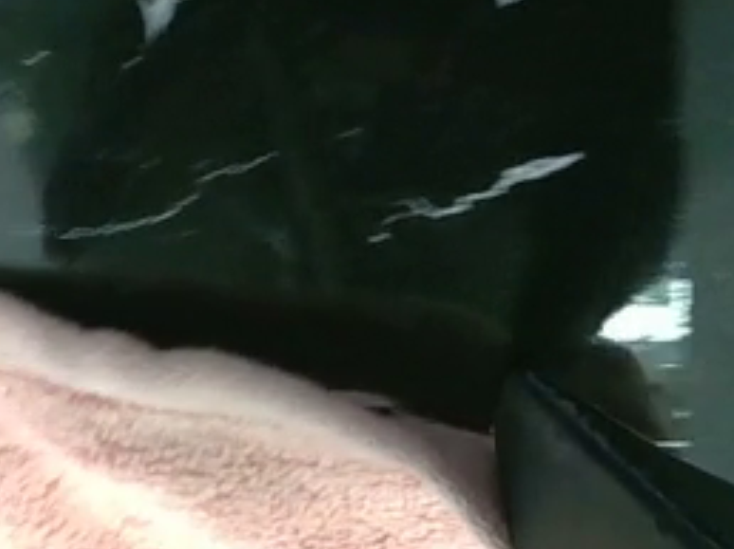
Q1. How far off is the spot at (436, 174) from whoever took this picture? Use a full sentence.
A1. Looking through the camera, the spot at (436, 174) is about 13.2 cm away.

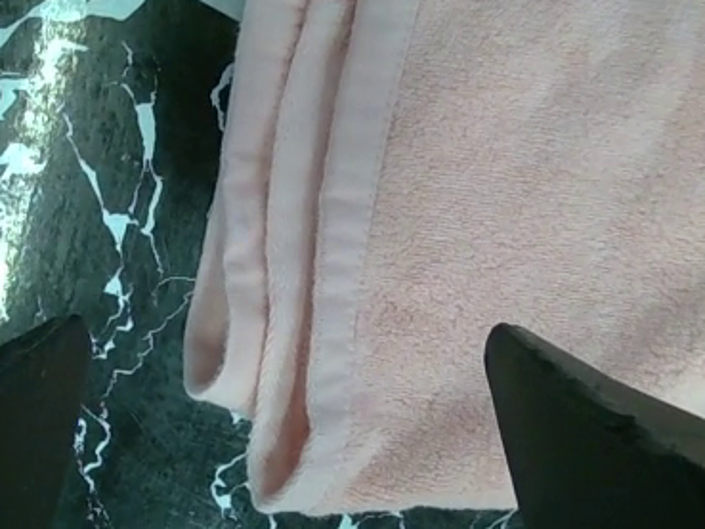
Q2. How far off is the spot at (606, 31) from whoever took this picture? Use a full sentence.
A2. Looking through the camera, the spot at (606, 31) is about 20.2 cm away.

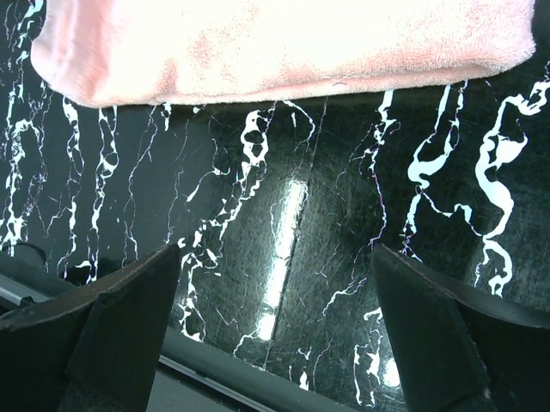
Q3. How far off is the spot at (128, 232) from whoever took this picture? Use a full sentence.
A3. Looking through the camera, the spot at (128, 232) is about 32.0 cm away.

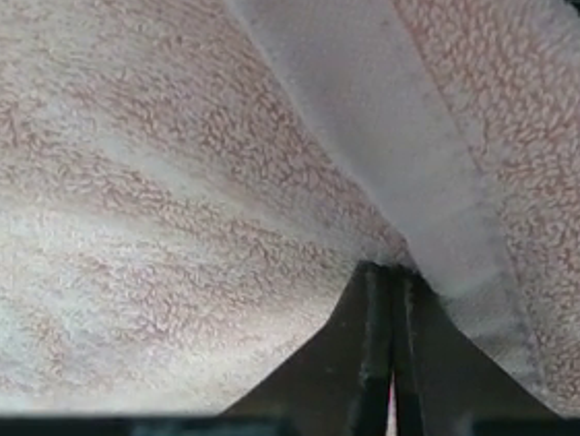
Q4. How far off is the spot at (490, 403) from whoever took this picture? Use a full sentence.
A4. Looking through the camera, the spot at (490, 403) is about 8.1 cm away.

